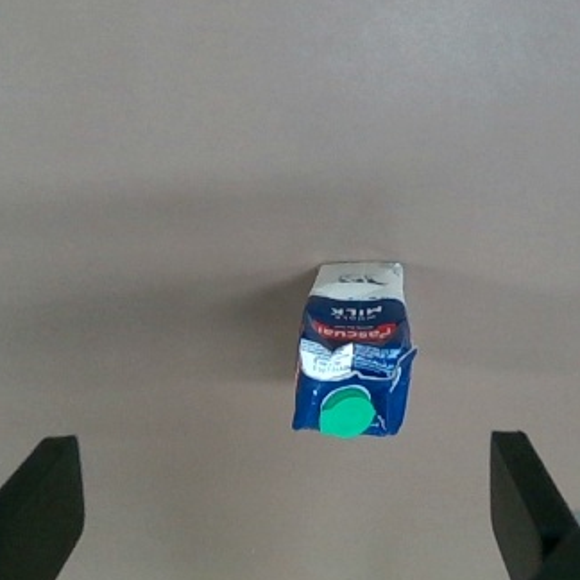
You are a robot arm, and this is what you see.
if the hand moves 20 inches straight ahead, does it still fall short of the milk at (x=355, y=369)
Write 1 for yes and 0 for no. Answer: 0
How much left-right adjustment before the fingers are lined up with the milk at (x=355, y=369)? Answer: Probably 1.1 inches right.
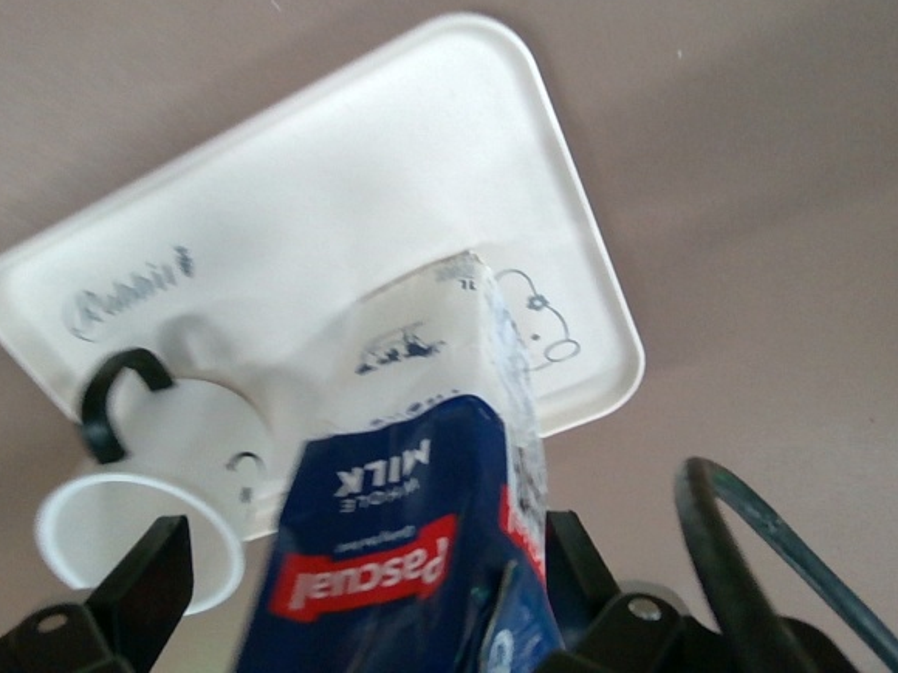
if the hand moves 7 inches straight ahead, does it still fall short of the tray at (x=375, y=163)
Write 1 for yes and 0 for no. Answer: 0
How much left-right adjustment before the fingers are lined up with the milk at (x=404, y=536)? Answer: Probably 0.4 inches right.
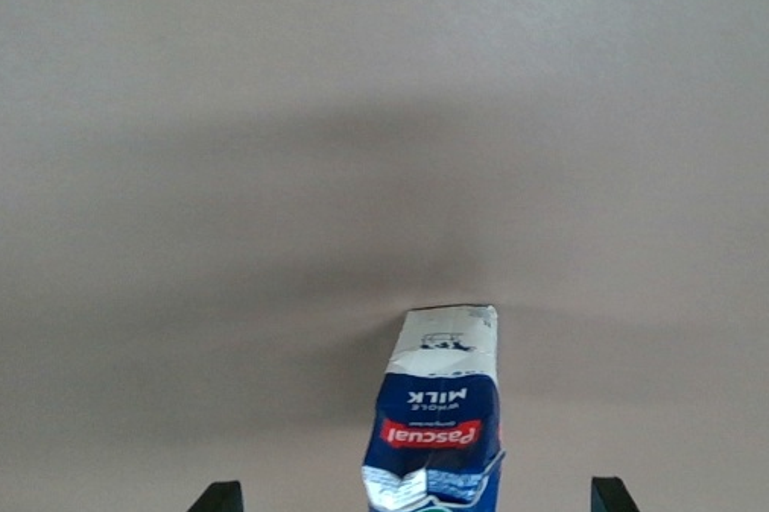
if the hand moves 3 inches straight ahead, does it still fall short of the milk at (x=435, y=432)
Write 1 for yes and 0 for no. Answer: 1
